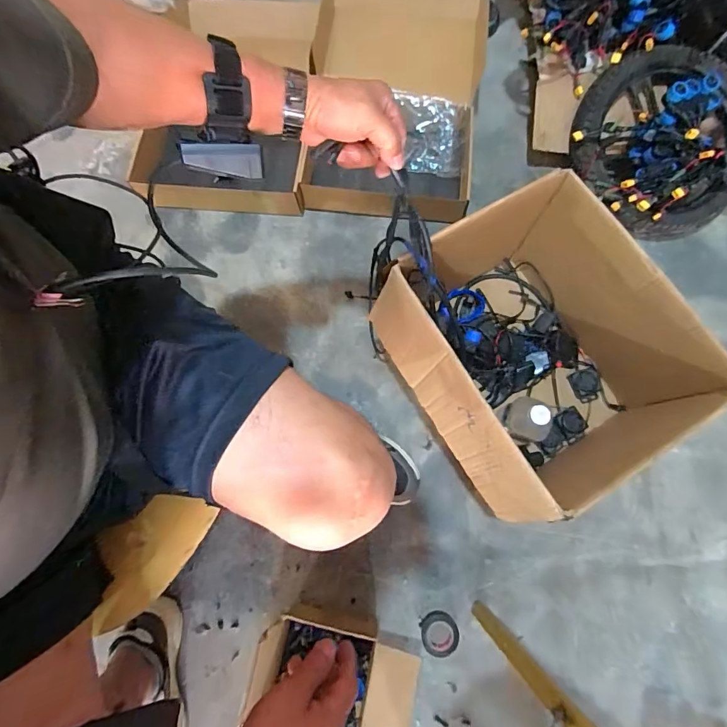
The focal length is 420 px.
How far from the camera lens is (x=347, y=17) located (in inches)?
38.58

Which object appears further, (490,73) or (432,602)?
(490,73)

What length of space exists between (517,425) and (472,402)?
0.605 ft

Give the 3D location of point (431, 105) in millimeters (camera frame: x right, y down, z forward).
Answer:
(151, -571, 889)

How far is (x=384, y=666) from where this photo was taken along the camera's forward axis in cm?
65.0

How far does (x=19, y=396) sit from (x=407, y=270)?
47.0cm

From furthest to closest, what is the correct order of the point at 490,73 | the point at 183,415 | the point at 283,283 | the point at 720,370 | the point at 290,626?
the point at 490,73 → the point at 283,283 → the point at 290,626 → the point at 720,370 → the point at 183,415

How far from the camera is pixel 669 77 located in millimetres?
801

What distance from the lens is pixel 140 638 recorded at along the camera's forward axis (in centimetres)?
69.6

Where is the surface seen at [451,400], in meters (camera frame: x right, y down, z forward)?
(0.127, 0.050, 0.595)

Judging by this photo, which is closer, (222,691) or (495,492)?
(495,492)

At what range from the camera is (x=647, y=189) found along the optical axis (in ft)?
2.54

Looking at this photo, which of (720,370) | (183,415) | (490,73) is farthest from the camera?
(490,73)

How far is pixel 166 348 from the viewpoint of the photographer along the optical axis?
0.35 metres

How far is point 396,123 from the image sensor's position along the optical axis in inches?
15.40

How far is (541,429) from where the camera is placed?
0.68m

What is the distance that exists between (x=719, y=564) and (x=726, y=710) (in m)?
0.21

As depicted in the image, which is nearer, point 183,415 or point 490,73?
point 183,415

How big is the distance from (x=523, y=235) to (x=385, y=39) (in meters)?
0.64

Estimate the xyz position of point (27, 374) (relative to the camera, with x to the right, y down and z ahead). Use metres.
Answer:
(-0.188, 0.004, 0.253)

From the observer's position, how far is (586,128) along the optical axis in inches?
31.80

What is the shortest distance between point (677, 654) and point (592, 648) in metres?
0.14

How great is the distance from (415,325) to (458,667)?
1.888 feet
